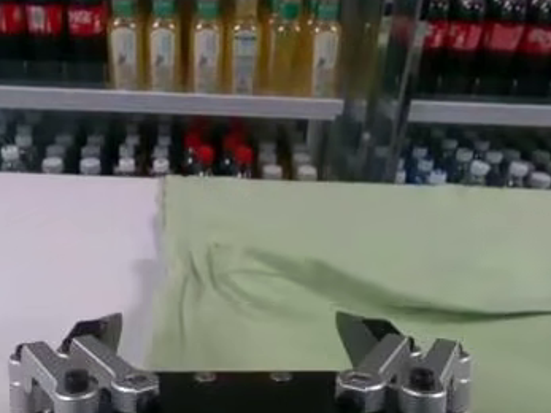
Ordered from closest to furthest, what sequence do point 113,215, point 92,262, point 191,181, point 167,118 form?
point 92,262, point 113,215, point 191,181, point 167,118

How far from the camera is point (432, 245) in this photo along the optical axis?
0.41 meters

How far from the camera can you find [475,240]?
421 mm

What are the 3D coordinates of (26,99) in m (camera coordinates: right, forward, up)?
(-0.449, 0.888, 0.194)

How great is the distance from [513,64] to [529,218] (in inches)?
26.65

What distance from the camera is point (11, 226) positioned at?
0.36m

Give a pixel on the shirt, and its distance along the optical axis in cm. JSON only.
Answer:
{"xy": [437, 293], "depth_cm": 35.3}

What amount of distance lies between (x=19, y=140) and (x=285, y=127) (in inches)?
22.82

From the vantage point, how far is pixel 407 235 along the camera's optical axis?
415 millimetres

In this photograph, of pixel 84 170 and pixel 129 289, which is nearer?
pixel 129 289

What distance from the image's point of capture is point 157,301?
0.31 metres

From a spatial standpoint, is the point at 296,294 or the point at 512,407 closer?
the point at 512,407

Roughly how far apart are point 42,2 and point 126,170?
0.34m

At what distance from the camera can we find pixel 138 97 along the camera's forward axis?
91.8 centimetres

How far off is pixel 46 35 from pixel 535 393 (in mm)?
877

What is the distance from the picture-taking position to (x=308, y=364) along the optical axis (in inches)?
11.11

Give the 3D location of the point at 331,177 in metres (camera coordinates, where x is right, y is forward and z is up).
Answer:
(0.104, 1.051, 0.058)

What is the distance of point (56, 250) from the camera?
34.0 centimetres
